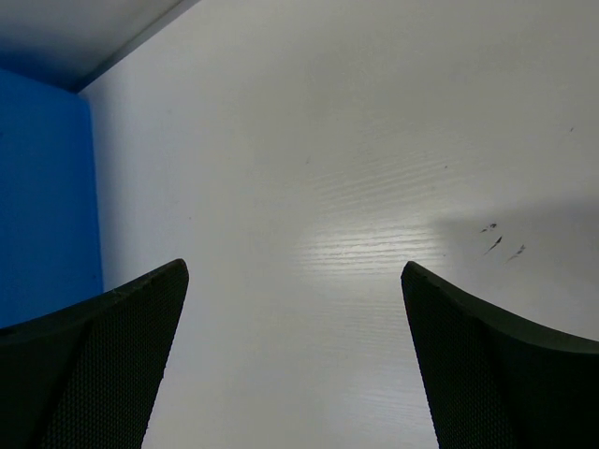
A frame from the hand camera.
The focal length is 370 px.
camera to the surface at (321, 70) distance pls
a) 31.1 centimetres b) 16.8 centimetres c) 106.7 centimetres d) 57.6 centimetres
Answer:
a
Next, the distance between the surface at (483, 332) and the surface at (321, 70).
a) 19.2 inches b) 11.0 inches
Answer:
b
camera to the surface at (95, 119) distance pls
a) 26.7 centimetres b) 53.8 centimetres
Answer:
b
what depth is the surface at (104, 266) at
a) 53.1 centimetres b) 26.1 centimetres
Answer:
a
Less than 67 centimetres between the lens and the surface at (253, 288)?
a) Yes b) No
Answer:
a
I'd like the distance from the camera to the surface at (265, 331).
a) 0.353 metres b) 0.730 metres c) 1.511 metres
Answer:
a
